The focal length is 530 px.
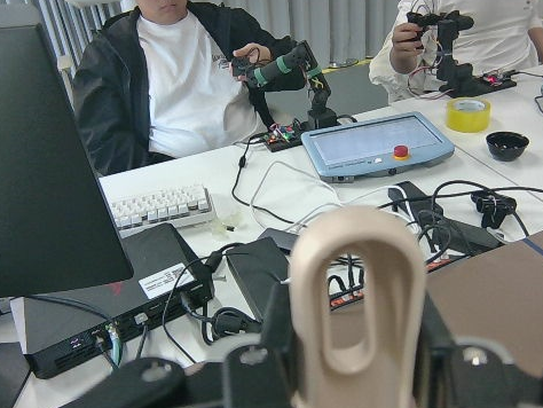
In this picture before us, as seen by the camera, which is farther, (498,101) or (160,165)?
(498,101)

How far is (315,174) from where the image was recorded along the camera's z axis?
107.9cm

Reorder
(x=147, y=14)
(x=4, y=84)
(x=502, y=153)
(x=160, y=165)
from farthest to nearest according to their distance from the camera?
(x=147, y=14), (x=160, y=165), (x=502, y=153), (x=4, y=84)

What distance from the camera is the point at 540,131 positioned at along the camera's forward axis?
116.4 cm

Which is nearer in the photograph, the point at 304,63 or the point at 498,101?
the point at 304,63

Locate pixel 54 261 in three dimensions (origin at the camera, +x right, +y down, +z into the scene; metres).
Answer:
(-0.249, 0.066, 0.628)

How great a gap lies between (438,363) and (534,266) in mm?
656

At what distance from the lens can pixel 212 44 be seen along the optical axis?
4.569 feet

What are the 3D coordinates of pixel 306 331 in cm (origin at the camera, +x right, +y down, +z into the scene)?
(0.9, 3.2, 13.1)

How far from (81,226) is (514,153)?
81.9cm

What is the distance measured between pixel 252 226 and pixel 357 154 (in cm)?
28.1

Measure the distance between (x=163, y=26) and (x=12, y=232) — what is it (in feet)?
2.855

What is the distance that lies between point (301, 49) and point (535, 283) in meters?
0.753

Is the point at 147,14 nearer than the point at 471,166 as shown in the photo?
No

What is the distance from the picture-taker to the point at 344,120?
4.126ft

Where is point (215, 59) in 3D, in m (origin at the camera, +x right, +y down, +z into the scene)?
(-0.144, -0.378, 1.394)

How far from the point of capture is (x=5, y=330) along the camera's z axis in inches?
31.30

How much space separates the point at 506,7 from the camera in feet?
4.919

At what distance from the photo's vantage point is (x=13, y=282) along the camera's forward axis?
2.108 feet

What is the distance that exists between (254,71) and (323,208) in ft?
1.627

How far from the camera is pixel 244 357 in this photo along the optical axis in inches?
4.33

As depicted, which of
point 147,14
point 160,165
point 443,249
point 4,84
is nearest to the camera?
point 4,84

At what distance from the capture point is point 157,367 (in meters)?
0.109
